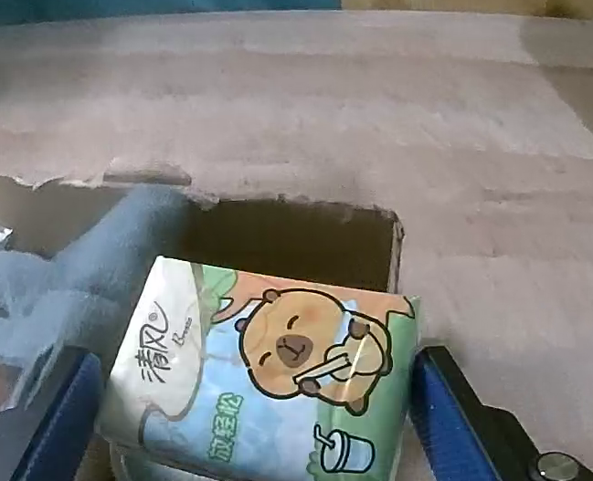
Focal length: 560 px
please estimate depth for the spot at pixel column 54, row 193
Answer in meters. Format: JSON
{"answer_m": 0.21}
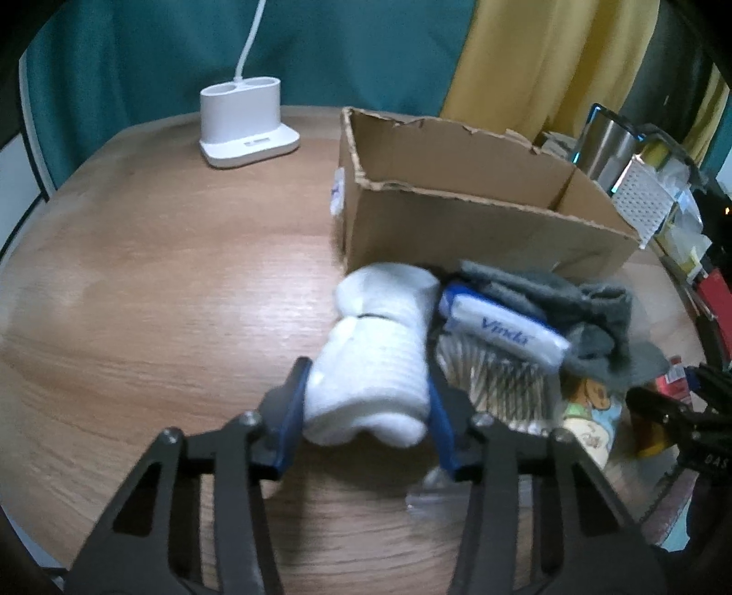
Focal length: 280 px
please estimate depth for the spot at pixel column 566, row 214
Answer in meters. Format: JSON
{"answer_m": 0.25}
